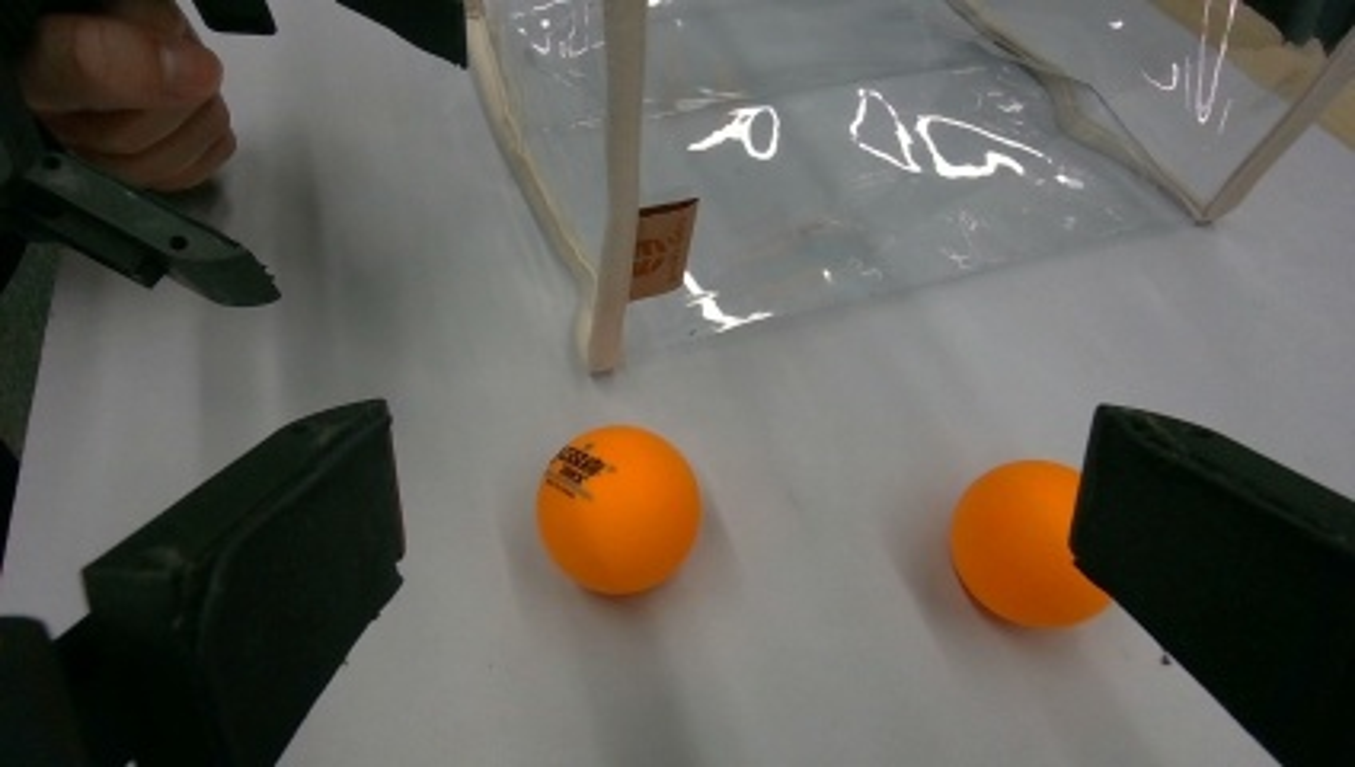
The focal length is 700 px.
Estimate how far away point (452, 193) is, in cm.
25.8
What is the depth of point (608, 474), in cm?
15.5
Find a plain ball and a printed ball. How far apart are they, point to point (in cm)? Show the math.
Plain ball: at (1024, 541), depth ≈ 15.8 cm
Printed ball: at (618, 509), depth ≈ 15.2 cm
Difference across the image ≈ 9.3 cm
Depth difference = 15.8 - 15.2 = 0.6 cm
Total distance = √(difference across the image² + depth difference²) = √(9.3² + 0.6²) = 9.3 cm
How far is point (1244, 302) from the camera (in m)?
0.245
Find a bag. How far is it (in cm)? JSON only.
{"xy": [618, 158], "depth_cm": 14.6}
